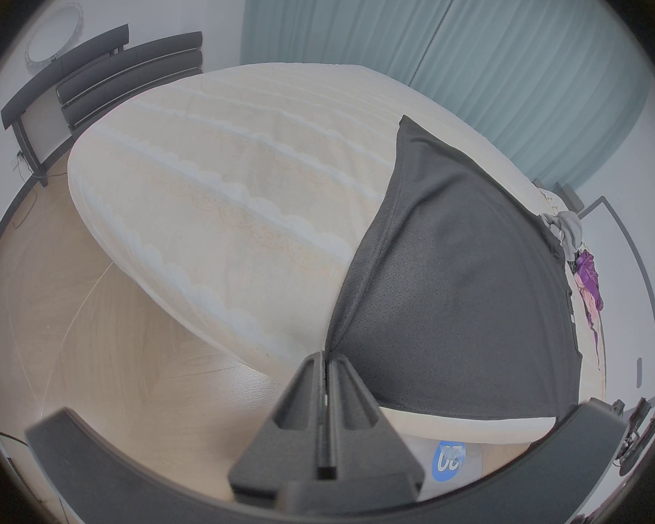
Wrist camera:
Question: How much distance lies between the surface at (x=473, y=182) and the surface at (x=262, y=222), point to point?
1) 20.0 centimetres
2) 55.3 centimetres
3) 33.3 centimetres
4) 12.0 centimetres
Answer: 3) 33.3 centimetres

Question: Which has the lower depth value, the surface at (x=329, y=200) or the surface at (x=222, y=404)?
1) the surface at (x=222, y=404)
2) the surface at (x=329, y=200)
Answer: 2) the surface at (x=329, y=200)

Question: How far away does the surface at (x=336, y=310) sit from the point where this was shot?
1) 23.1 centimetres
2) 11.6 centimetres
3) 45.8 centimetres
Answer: 2) 11.6 centimetres

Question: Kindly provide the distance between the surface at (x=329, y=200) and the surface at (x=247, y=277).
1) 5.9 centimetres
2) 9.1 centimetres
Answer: 2) 9.1 centimetres

